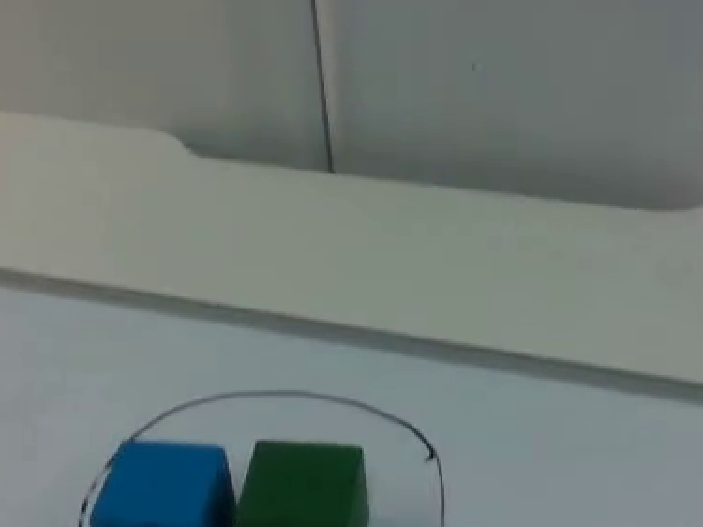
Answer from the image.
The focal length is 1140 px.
Along the camera's viewing axis, the point at (327, 289) is 703 millimeters out.
Along the camera's viewing axis, the blue cube at (164, 514) is 488 millimeters out.
Along the camera's viewing axis, the point at (137, 428) is 607 millimeters out.
Along the camera's viewing axis, the point at (593, 87) is 752 millimeters out.
Along the camera's viewing axis, the point at (42, 464) is 590 millimeters out.
